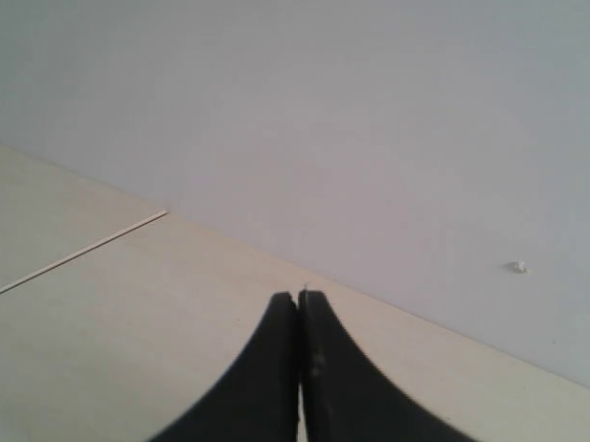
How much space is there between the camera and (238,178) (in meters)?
0.712

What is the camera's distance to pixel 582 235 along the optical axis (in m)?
0.591

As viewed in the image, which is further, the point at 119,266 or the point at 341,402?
the point at 119,266

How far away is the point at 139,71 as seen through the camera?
69.6 cm

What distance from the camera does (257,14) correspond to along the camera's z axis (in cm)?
60.9

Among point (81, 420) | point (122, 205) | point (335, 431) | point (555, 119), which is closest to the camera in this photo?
point (335, 431)

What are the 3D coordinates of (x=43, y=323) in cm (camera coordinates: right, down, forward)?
(-24.3, 9.9, 46.2)

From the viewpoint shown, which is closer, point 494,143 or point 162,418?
point 162,418

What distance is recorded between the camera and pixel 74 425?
1.218ft

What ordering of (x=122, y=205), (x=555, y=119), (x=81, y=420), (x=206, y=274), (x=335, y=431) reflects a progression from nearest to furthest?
1. (x=335, y=431)
2. (x=81, y=420)
3. (x=555, y=119)
4. (x=206, y=274)
5. (x=122, y=205)

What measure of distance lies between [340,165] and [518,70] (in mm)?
243

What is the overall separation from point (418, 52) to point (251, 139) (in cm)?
25.6

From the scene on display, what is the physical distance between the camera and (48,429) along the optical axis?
1.186 ft

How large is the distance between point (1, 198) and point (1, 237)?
0.114 m

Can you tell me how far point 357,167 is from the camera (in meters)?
0.646

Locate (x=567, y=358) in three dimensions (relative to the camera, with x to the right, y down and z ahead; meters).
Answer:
(0.369, 0.185, 0.656)

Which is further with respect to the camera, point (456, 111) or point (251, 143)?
point (251, 143)

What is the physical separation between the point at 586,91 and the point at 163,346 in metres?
0.534

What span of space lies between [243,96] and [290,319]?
0.596 metres

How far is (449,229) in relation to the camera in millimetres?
639

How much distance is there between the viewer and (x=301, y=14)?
59.1 centimetres

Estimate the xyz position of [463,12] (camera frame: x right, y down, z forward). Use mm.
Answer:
(192, -238, 534)
